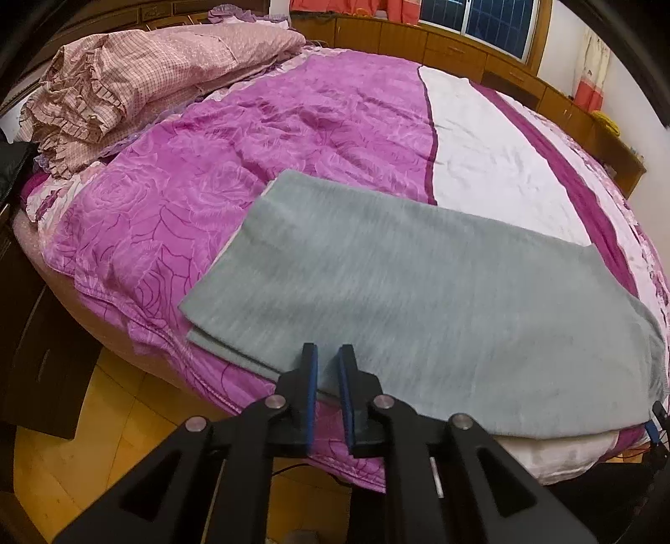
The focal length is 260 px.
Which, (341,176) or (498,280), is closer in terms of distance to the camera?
(498,280)

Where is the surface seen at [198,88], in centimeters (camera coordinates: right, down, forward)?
(-25.9, -40.8, 36.4)

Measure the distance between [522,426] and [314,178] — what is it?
0.742ft

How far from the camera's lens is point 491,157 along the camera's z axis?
0.303m

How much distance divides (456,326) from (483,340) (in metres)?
0.020

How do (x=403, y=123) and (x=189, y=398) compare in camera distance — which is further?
(x=189, y=398)

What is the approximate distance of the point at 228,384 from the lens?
12.3 cm

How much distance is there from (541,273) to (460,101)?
589 millimetres

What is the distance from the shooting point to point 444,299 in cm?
14.5

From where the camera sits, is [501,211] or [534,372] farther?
[501,211]

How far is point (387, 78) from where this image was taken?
0.518 meters

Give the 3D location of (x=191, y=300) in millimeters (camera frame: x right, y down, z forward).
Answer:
(-72, 8, 128)

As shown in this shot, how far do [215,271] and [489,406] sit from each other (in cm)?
17.5

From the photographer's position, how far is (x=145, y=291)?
5.39 inches

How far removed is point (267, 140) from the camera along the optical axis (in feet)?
0.829

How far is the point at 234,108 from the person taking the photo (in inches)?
12.04

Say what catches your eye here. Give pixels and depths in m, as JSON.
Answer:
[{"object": "grey pants", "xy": [418, 301], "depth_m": 0.143}, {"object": "bed", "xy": [293, 137], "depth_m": 0.254}]

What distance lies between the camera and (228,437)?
2.52 inches
